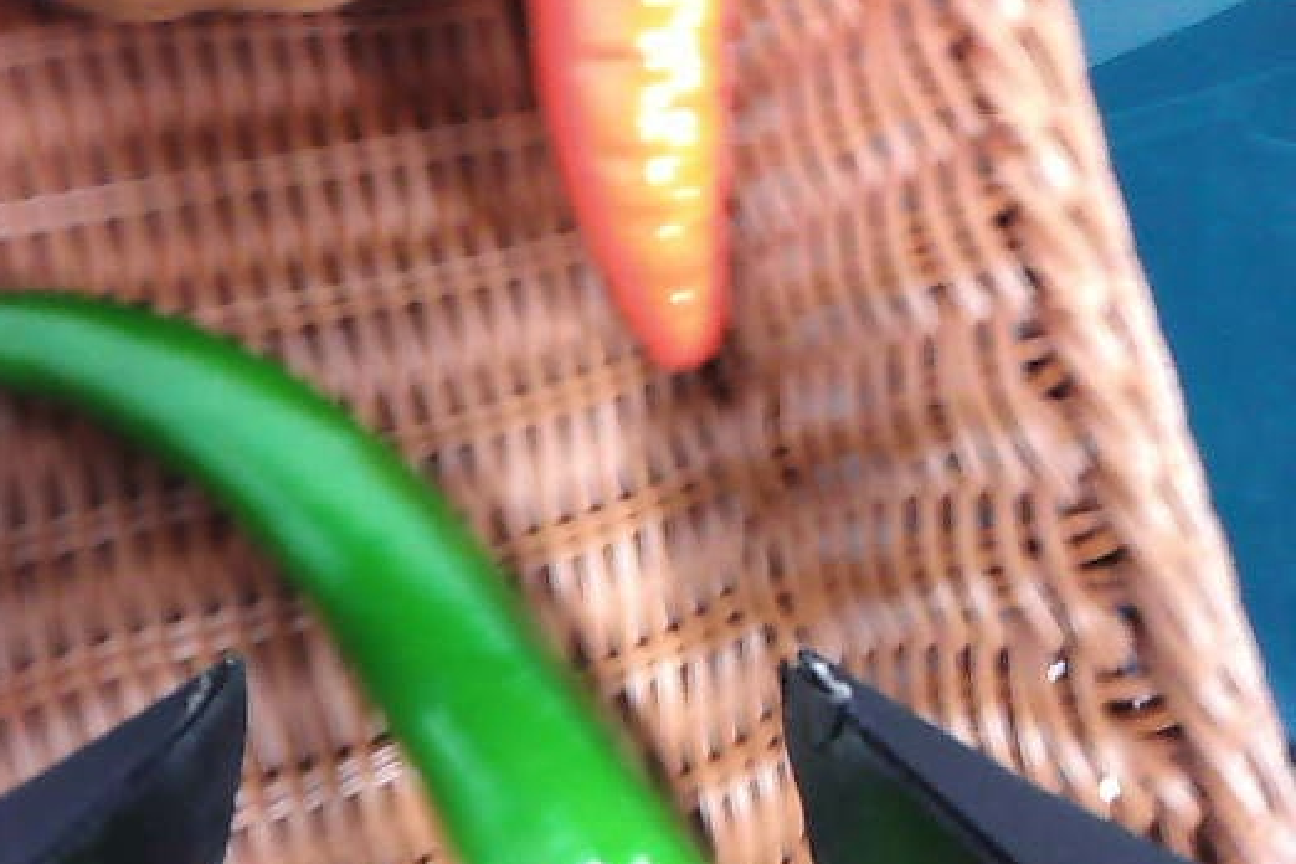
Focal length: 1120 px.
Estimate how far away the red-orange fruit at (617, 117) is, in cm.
16.3
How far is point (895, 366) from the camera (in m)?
0.161
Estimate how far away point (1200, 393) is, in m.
0.203
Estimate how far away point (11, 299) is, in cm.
15.2
